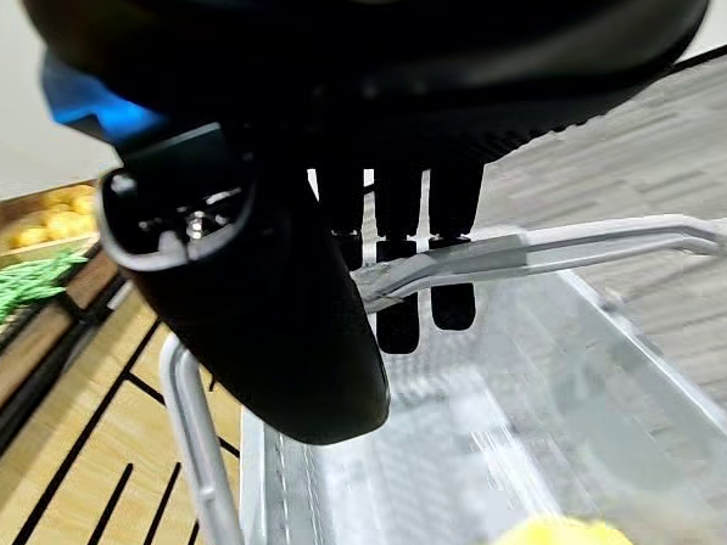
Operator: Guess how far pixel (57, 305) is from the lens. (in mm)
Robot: 507 mm
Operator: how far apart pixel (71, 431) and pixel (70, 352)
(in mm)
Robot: 109 mm
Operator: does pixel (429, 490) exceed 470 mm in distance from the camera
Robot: no
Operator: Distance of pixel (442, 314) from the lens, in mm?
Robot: 117 mm
